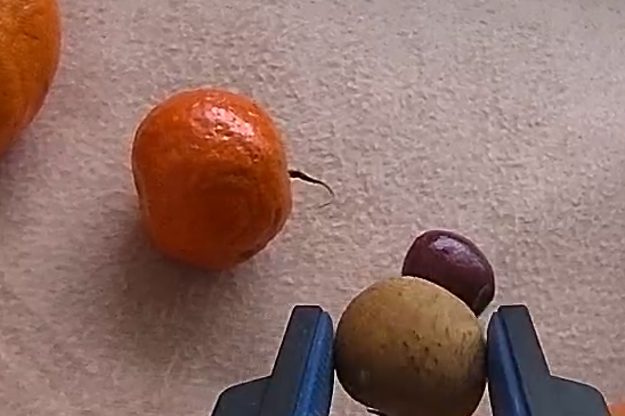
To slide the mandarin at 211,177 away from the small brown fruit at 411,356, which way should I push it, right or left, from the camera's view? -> left
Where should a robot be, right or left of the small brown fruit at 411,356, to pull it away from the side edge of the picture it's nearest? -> left
